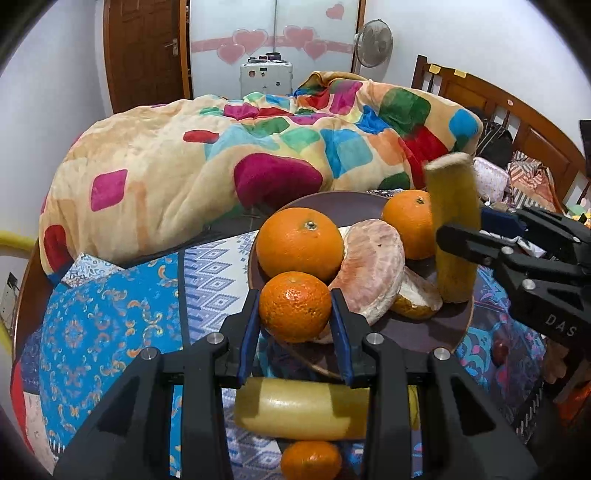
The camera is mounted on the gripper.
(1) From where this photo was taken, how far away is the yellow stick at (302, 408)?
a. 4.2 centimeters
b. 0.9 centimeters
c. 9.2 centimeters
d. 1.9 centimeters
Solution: c
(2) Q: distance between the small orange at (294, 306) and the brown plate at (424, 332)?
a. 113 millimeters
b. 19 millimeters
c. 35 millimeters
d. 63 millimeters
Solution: a
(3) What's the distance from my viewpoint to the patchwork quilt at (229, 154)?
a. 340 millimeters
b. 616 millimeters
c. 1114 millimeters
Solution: a
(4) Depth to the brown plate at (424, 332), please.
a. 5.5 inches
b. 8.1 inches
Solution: a
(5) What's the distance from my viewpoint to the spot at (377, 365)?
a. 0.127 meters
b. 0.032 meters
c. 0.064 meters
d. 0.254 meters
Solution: c
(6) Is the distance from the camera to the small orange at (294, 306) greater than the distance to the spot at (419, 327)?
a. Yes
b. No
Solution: b
